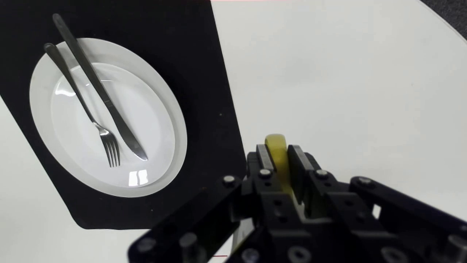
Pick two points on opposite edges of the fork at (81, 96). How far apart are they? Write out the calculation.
Actual span ≈ 18.2 cm
Opposite edges: (51, 43), (119, 164)
Span in the image = sqrt((119 - 51)^2 + (164 - 43)^2) = 139 px
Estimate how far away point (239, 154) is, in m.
0.366
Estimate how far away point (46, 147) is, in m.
0.431
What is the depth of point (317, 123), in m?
0.324
